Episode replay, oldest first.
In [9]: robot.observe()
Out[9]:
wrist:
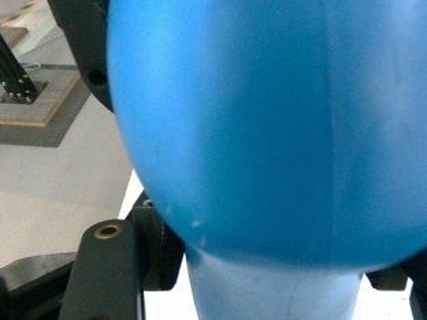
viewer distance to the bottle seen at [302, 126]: 4.4 cm
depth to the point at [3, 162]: 128.7 cm
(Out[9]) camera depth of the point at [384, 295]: 25.7 cm
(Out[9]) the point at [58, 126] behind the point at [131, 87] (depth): 134.8 cm
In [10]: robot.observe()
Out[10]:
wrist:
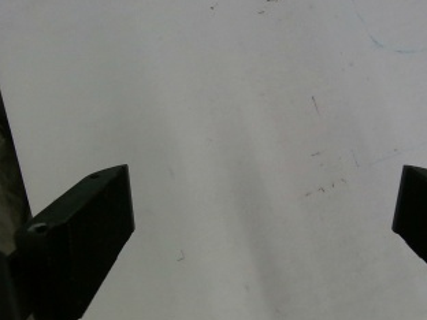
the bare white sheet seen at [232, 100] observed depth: 23.5 cm
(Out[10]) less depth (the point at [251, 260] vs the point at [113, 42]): The point at [251, 260]
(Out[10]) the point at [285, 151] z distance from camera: 22.5 cm
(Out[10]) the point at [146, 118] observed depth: 24.0 cm
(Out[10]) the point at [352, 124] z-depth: 22.3 cm
